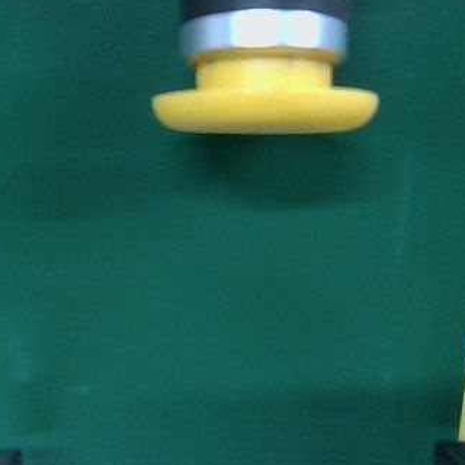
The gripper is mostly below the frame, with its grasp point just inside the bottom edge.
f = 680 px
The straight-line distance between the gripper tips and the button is 10.1 cm.
